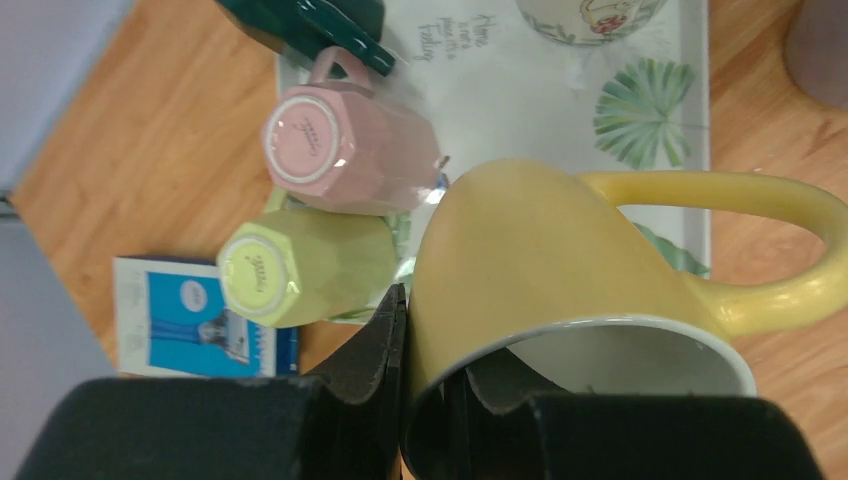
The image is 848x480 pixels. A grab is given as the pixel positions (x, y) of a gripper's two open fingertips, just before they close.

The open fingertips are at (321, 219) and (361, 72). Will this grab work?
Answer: Yes

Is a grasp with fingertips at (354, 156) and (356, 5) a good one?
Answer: No

